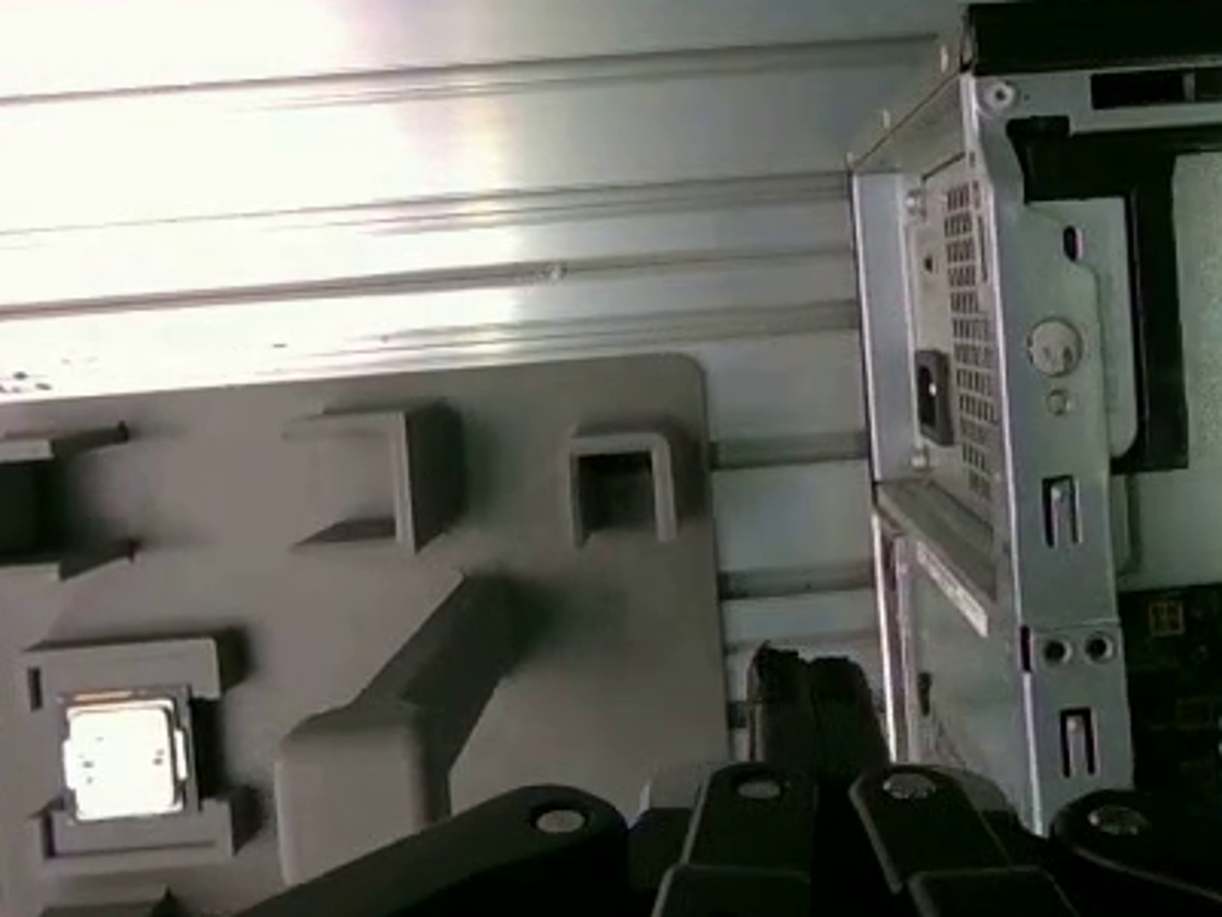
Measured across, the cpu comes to four centimetres.
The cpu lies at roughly thirty-four centimetres from the camera.
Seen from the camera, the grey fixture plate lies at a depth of thirty-six centimetres.
